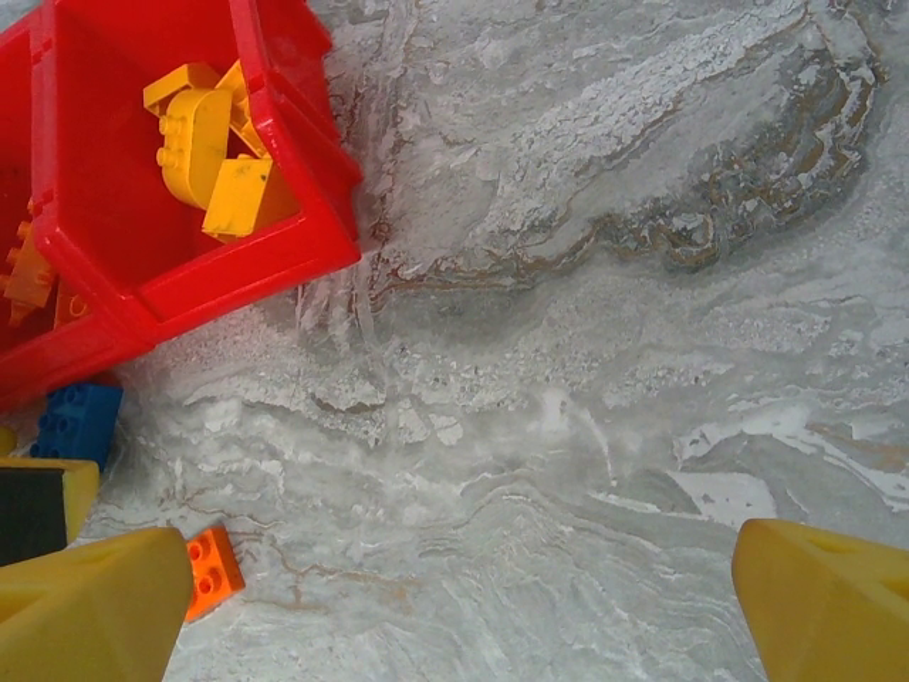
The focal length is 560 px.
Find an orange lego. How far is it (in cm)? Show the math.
Position in the image: (216, 569)
Endpoints: (194, 539), (217, 605)
Size in pixels = √((217 − 194)² + (605 − 539)²) = 70 px
Actual size ≈ 3.1 cm
Depth = focal length × actual size ÷ size in pixels = 560 × 3.1 ÷ 70 = 24.8 cm
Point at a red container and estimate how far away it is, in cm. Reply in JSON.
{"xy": [131, 247], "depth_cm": 26.1}
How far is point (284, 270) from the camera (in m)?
0.243
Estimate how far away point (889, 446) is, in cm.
17.9
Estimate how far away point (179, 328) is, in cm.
26.0
